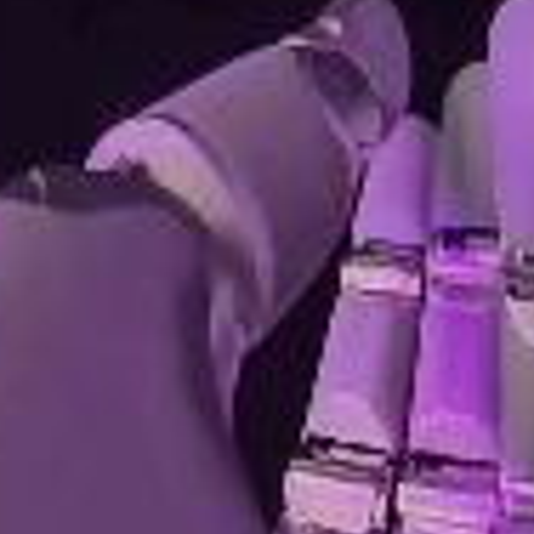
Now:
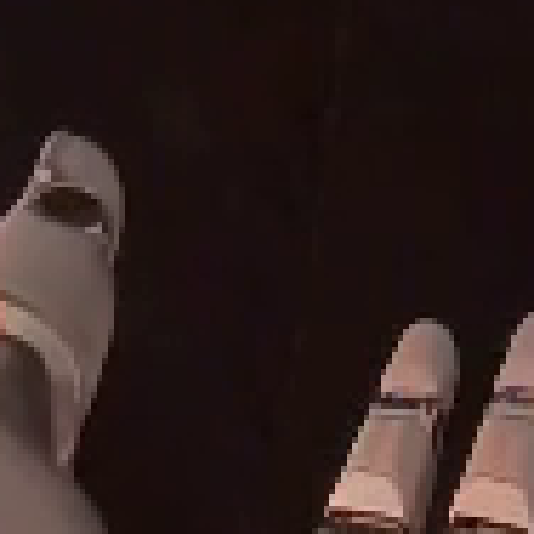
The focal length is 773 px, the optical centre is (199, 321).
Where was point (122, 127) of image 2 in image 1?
hidden
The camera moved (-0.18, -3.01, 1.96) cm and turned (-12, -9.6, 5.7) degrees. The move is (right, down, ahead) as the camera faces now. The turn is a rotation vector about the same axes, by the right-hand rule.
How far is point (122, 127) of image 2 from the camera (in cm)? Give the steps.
Match in image 1: hidden, so can't triangulate
Depth: about 62.0 cm
